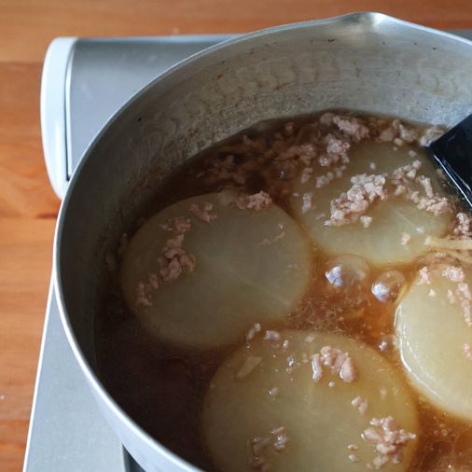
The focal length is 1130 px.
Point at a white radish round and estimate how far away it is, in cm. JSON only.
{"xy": [215, 270], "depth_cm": 39.3}
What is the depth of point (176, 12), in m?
0.497
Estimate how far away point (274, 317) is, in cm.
38.7
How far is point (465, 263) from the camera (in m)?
0.400
